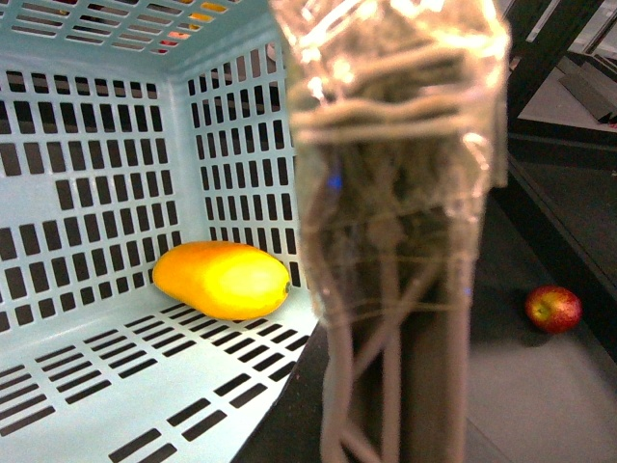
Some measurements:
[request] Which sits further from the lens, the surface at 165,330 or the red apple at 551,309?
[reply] the red apple at 551,309
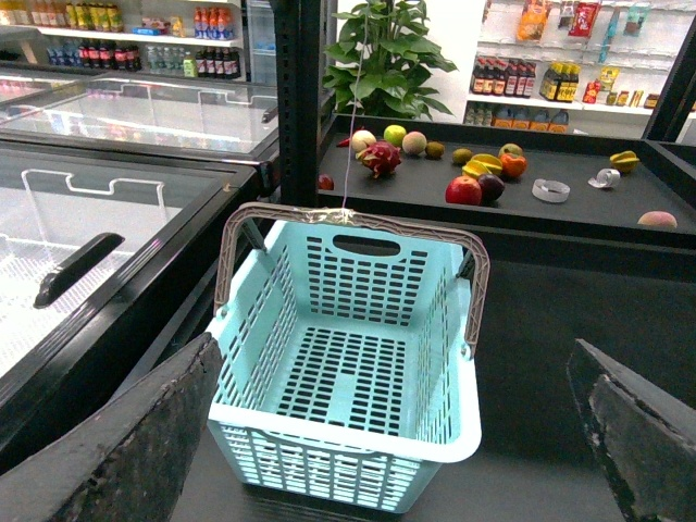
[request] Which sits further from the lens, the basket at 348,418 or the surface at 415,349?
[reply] the surface at 415,349
